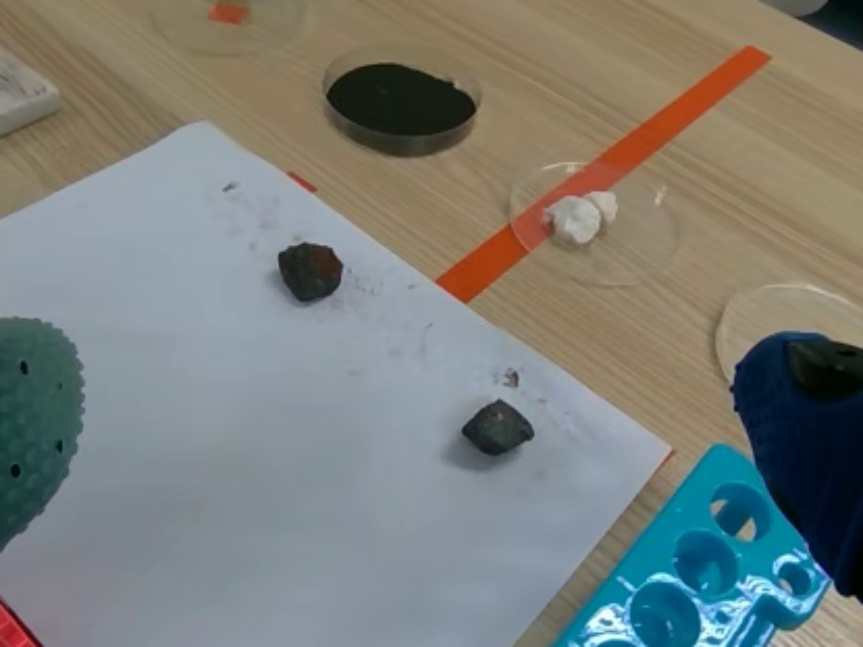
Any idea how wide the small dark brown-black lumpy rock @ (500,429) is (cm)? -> I'd estimate 2.0 centimeters.
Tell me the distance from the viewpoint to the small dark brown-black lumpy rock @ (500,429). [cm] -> Close to 32.2 centimeters.
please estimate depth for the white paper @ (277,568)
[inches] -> Its depth is about 11.5 inches.
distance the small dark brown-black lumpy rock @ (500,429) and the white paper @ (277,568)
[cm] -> That's roughly 9.8 centimeters.
